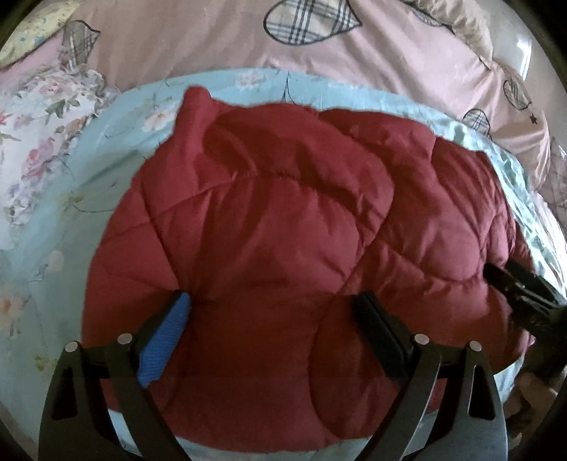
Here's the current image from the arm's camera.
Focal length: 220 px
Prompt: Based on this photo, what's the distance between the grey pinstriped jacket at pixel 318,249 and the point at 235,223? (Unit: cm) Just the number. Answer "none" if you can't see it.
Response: none

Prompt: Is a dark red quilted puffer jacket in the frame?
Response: yes

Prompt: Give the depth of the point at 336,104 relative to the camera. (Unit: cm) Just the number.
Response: 34.3

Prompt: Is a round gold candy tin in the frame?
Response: no

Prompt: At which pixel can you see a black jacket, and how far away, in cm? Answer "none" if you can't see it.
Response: none

